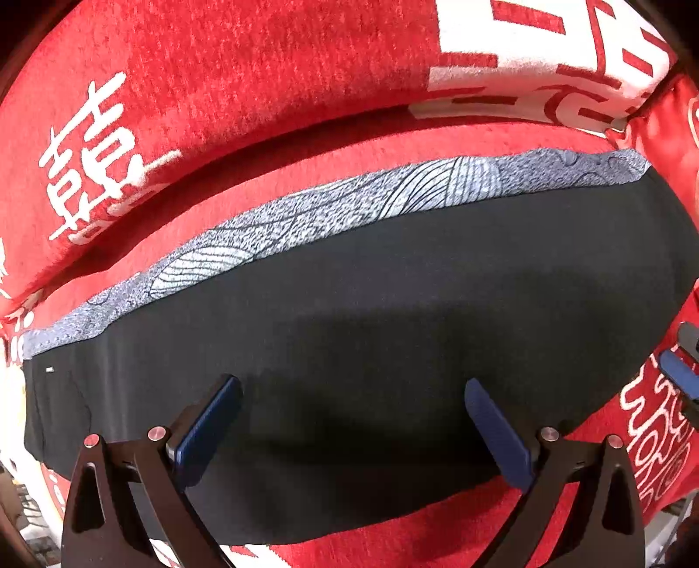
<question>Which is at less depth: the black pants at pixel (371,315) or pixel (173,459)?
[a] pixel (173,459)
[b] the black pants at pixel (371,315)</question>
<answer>[a] pixel (173,459)</answer>
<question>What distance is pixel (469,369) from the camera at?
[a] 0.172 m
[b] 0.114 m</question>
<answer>[b] 0.114 m</answer>
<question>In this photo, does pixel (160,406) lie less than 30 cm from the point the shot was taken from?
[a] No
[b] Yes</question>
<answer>[b] Yes</answer>
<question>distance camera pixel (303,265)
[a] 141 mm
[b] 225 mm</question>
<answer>[a] 141 mm</answer>
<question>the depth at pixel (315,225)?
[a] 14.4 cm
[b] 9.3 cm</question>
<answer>[a] 14.4 cm</answer>
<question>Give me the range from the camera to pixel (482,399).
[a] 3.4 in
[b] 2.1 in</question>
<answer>[a] 3.4 in</answer>
